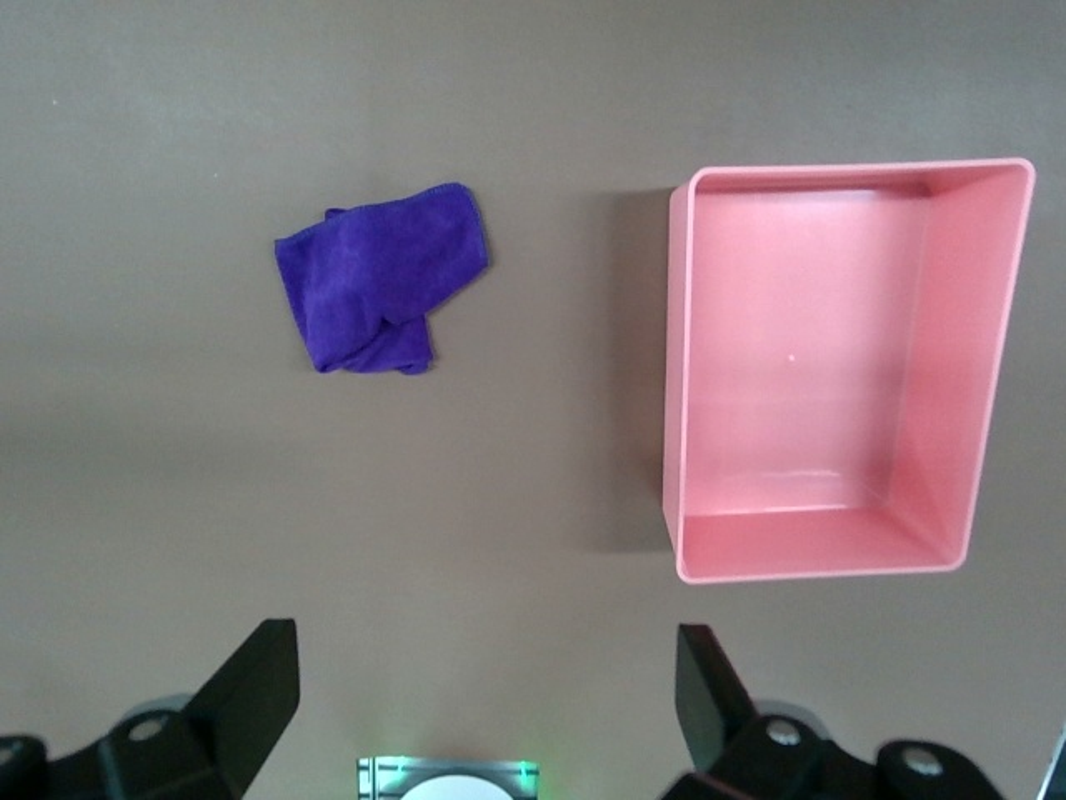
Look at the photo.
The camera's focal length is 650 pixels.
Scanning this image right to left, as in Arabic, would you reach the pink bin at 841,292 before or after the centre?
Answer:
before
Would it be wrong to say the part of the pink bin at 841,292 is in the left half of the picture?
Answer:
yes
